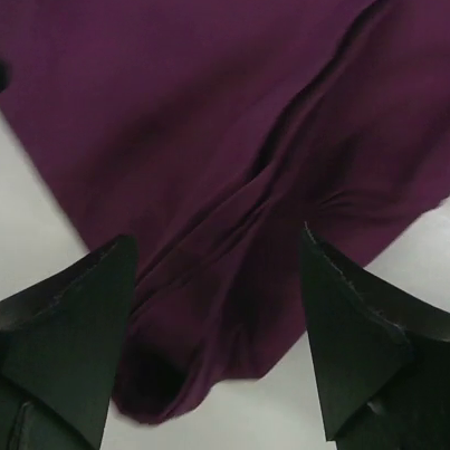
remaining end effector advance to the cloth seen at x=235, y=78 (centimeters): 12.1
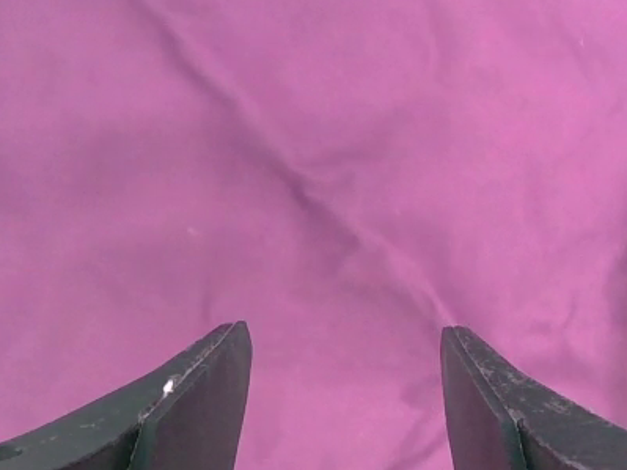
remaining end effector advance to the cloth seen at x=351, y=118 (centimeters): 9.4
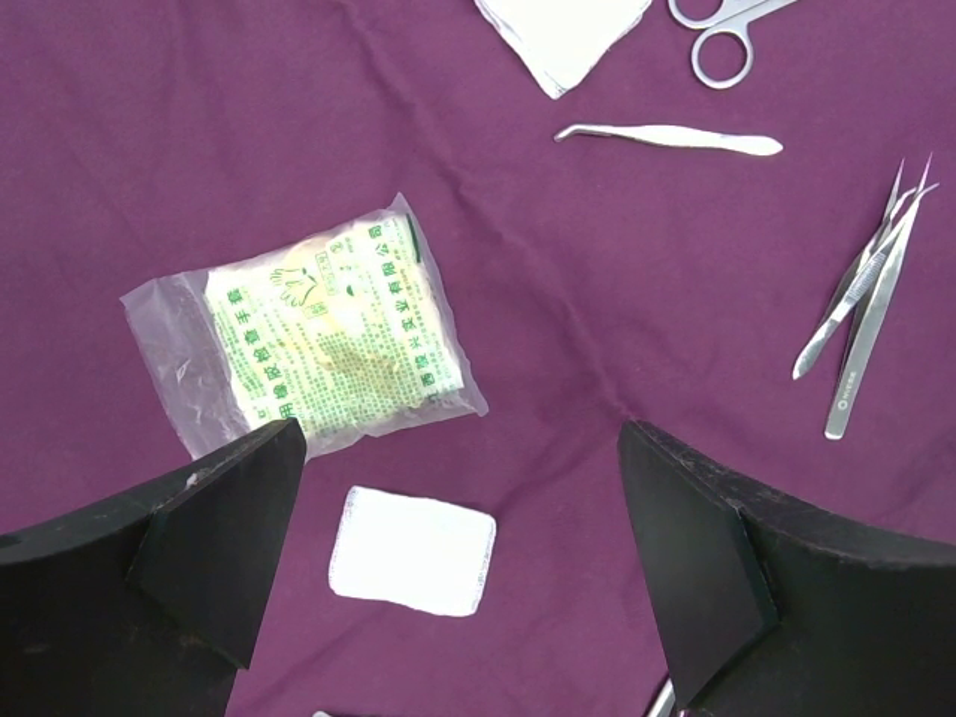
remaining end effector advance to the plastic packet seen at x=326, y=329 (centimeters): 7.4
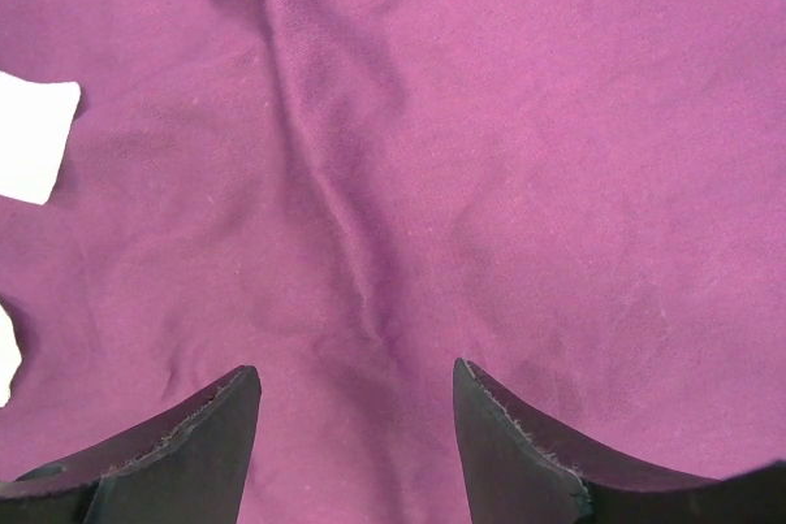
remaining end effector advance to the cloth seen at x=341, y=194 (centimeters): 7.0
